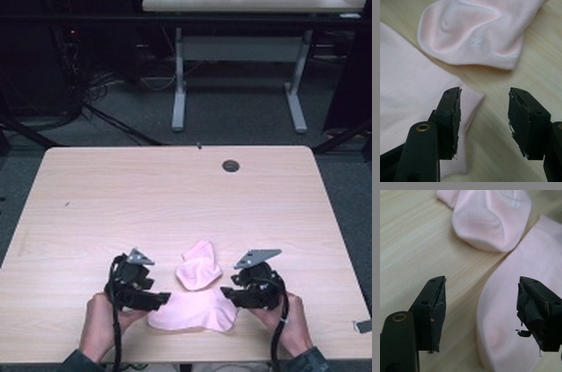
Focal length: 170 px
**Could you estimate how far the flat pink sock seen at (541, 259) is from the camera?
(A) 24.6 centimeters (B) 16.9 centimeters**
(B) 16.9 centimeters

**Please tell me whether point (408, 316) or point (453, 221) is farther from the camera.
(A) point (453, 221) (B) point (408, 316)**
(A) point (453, 221)

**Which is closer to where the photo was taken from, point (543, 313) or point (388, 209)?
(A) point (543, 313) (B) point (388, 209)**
(A) point (543, 313)

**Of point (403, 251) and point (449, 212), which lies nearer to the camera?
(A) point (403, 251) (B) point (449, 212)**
(A) point (403, 251)

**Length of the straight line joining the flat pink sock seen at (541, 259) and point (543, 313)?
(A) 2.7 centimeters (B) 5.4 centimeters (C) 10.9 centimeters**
(C) 10.9 centimeters

